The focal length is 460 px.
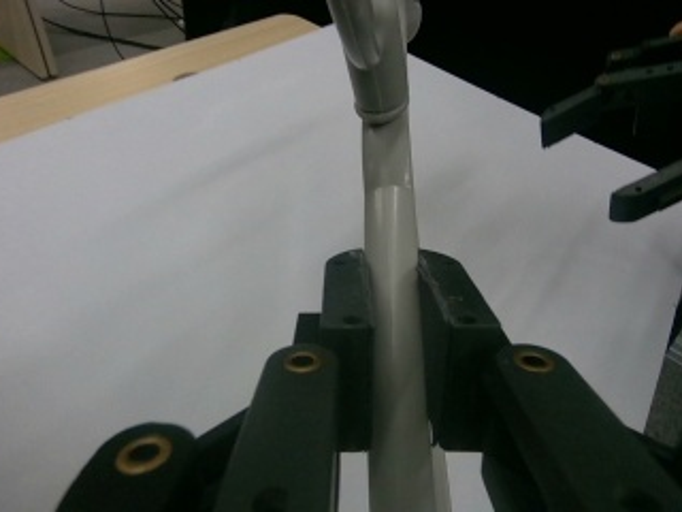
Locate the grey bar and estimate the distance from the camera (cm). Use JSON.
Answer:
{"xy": [384, 137], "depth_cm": 12.8}

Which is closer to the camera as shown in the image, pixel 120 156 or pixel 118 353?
pixel 118 353

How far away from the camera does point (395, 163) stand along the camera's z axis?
12.6 centimetres

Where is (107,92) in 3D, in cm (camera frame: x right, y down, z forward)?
(-23.7, -16.6, 47.3)

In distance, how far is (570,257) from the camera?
0.40 meters

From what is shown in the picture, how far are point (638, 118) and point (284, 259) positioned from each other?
0.25 meters

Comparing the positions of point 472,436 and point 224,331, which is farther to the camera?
point 224,331

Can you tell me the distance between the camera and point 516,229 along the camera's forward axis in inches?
16.07

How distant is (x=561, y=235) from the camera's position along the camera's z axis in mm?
412

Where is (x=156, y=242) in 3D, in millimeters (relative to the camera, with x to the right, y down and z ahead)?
(-132, -10, 333)

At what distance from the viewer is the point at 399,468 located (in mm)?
81

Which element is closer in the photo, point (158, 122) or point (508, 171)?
point (158, 122)

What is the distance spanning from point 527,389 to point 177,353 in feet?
0.83

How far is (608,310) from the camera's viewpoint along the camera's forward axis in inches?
14.24

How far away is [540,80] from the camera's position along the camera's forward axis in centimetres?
86.6

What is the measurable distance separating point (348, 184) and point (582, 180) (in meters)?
0.26

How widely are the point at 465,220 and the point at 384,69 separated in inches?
12.18

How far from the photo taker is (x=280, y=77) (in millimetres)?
514
